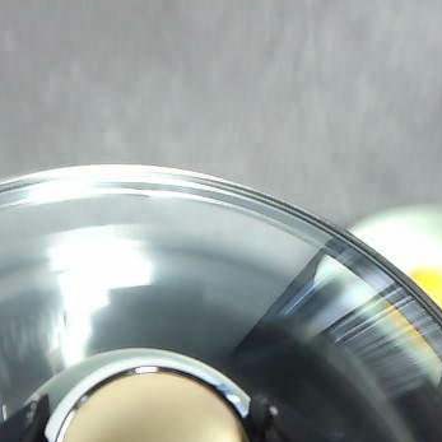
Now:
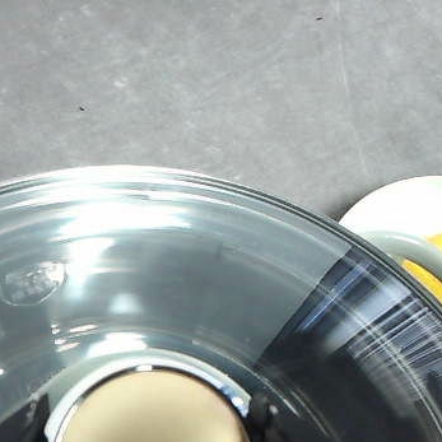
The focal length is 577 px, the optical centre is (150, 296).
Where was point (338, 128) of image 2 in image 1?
[318, 169]
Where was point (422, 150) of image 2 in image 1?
[399, 188]
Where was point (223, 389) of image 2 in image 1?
moved
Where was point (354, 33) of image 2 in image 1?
[329, 78]
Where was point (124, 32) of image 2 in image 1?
[111, 86]
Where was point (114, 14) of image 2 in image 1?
[101, 70]
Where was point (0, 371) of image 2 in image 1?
hidden
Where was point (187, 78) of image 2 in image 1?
[173, 128]
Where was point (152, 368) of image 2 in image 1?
moved
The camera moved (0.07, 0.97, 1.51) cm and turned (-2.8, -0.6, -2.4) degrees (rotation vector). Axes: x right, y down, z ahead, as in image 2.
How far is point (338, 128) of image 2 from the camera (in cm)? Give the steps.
Match in image 1: (318, 169)
Lens distortion: small
Without the rotation = (318, 169) rotated by (2.8, 0.6, 2.4) degrees = (332, 146)
Disparity in y = 146 - 128 = 18 px
Pixels from centre = 146 - 296 = -150 px
Depth = (focal length × move down - pixels from centre × move ahead) / disparity = (577 × 0.97 - (-150) × 1.51) / 18 = (559.69 - (-226.5)) / 18 = 786.19 / 18 = 43.7 cm
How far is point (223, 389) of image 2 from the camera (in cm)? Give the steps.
Match in image 1: it moved, so can't triangulate
Depth by eye ≈ 11.4 cm
